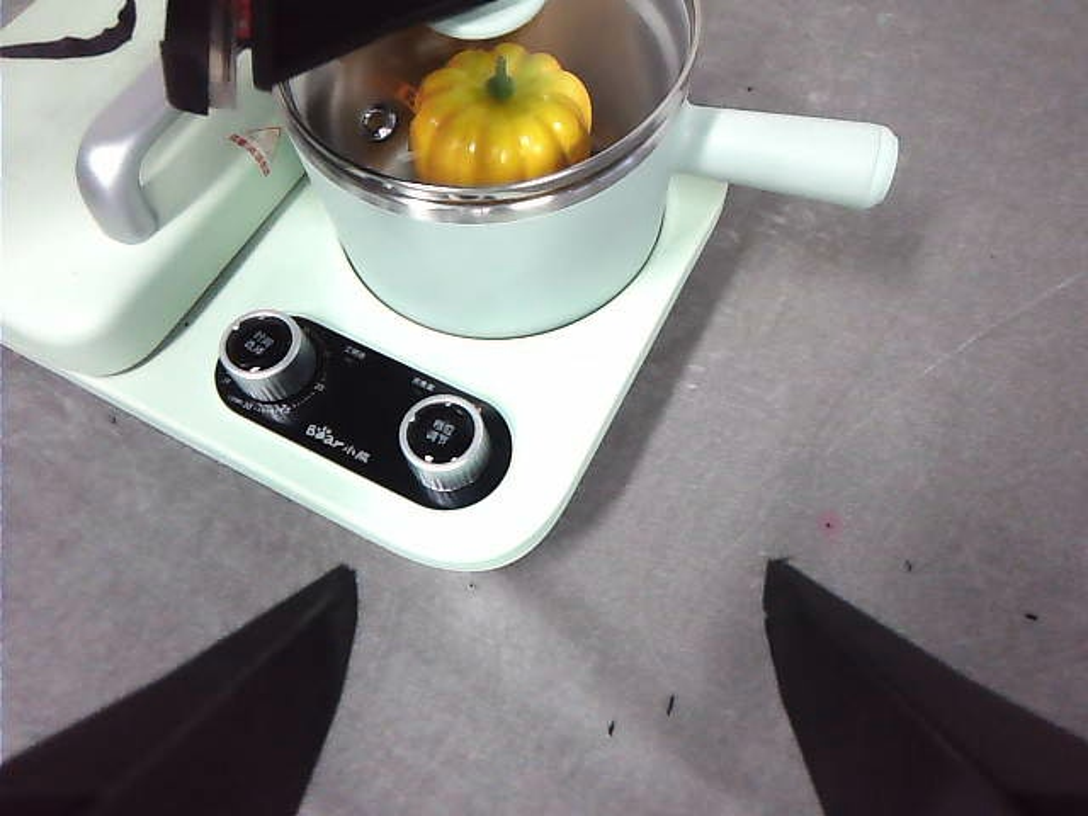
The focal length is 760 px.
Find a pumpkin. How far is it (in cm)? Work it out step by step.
Position in the image: (502, 114)
Edges: (413, 114), (592, 114)
Size in pixels = 592 − 413 = 179 px
Real size ≈ 7.6 cm
Distance = focal length × real size / size in pixels = 760 × 7.6 / 179 = 32.3 cm
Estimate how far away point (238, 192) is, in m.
0.338
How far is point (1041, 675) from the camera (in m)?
0.319
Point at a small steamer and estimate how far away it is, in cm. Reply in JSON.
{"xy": [512, 247], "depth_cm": 27.7}
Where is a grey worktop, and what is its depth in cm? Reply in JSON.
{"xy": [884, 391], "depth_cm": 37.7}
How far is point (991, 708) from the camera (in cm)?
7.9
